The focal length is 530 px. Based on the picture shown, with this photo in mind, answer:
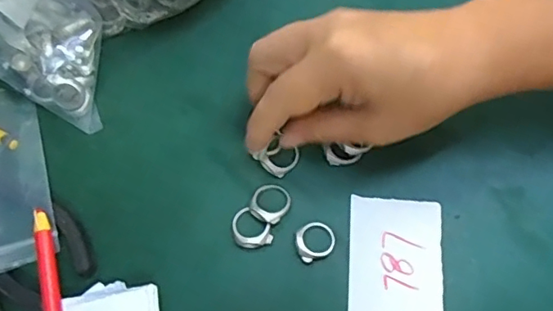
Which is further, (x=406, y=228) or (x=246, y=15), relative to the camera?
(x=246, y=15)

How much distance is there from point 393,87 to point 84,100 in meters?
0.20

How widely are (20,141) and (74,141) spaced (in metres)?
0.03

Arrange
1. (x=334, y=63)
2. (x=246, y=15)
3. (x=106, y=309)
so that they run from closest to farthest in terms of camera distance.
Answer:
(x=334, y=63) < (x=106, y=309) < (x=246, y=15)

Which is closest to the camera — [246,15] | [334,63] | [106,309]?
[334,63]

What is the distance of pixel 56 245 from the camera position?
0.29 m

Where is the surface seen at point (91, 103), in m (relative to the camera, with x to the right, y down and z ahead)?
(-0.118, -0.033, 0.335)

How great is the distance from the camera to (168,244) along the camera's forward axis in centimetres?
29.5

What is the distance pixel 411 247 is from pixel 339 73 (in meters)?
0.11

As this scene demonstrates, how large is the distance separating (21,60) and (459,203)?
0.910ft

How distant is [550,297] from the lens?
28.1 cm

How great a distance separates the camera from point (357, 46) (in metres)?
0.24

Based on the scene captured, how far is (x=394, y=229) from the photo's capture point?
0.30 metres

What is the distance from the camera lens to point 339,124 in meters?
0.27

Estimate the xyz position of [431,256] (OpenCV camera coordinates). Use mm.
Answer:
(86, 56, 291)

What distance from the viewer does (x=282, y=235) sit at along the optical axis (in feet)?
0.98

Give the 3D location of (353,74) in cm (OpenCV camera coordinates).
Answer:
(3.5, -3.7, 24.1)

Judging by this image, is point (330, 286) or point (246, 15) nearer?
point (330, 286)

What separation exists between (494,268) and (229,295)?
0.478 ft

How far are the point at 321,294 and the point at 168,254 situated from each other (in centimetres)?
8.7

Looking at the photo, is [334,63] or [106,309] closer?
[334,63]

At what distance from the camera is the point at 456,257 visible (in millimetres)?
292

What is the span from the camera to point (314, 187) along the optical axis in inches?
12.15
